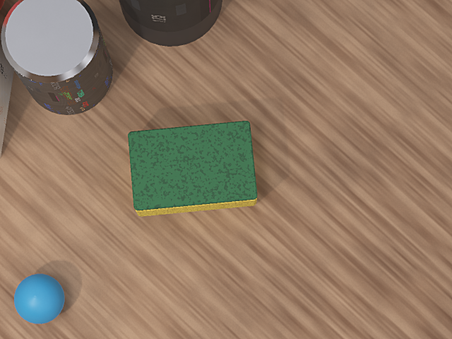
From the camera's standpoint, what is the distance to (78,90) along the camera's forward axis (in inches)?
34.29

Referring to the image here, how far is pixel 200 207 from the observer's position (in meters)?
0.907

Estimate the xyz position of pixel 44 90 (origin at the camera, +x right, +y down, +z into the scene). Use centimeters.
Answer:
(-14.0, -6.1, 86.0)

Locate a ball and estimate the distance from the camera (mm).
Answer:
[39, 299], 870 mm

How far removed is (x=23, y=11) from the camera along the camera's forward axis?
84.1 centimetres

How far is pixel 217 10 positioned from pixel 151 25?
2.64 inches

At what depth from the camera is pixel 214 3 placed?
905 mm

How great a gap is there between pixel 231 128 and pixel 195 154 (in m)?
0.035

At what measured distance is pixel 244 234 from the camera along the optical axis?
36.19 inches

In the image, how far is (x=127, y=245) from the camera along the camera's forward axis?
3.011 ft

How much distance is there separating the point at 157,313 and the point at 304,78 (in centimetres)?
23.2

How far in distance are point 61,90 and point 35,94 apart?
3.9cm

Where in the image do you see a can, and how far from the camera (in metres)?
(58, 54), 0.835 metres

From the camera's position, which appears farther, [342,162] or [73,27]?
[342,162]

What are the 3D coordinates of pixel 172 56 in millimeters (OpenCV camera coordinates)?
(-45, -96, 948)

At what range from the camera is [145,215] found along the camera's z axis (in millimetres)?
918

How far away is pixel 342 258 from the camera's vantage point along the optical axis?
0.915 meters

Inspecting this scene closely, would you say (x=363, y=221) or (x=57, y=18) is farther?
(x=363, y=221)
